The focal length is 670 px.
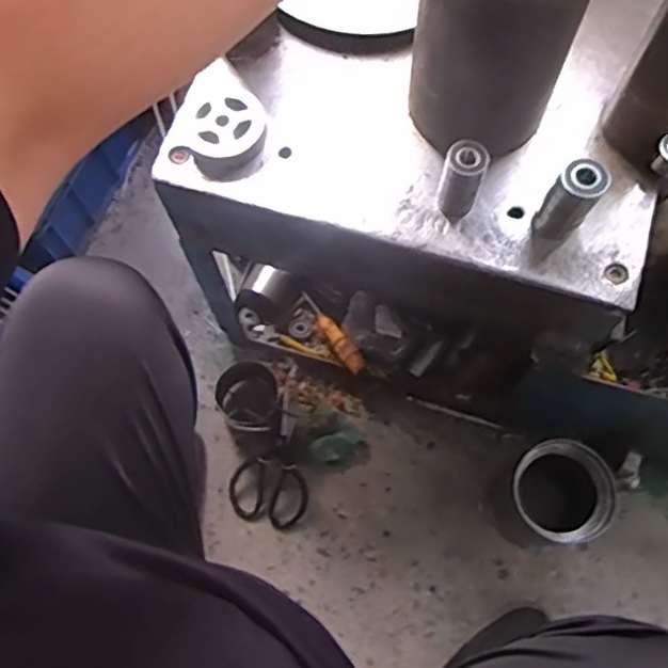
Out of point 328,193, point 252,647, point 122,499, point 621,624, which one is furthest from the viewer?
point 328,193

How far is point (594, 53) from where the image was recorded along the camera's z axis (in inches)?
26.69

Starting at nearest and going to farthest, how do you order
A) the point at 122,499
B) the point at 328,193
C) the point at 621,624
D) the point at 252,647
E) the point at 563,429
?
the point at 252,647, the point at 621,624, the point at 122,499, the point at 328,193, the point at 563,429

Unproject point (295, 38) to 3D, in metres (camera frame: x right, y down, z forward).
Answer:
(-0.040, -0.305, 0.694)

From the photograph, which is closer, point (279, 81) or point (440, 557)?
point (279, 81)

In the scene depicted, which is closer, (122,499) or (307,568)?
(122,499)

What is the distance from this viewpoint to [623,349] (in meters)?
0.755

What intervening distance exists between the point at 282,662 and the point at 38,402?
0.937ft

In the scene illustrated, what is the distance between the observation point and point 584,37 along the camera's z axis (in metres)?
0.682

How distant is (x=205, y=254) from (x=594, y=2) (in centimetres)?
49.3

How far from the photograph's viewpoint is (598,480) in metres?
0.804

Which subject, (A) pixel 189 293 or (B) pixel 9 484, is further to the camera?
(A) pixel 189 293

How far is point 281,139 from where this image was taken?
0.656m

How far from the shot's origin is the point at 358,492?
97.8cm

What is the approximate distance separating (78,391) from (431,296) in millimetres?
370

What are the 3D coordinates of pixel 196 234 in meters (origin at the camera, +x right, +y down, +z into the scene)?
(-0.147, -0.107, 0.720)

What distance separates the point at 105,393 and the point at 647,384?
1.902ft

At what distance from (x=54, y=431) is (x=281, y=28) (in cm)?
45.7

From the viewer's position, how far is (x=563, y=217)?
58.9cm

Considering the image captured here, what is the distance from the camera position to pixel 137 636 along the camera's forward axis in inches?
13.72

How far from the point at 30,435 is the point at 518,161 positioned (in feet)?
1.643

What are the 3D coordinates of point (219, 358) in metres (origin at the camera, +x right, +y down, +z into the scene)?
(-0.180, 0.038, 1.054)

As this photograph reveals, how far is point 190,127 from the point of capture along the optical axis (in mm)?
640
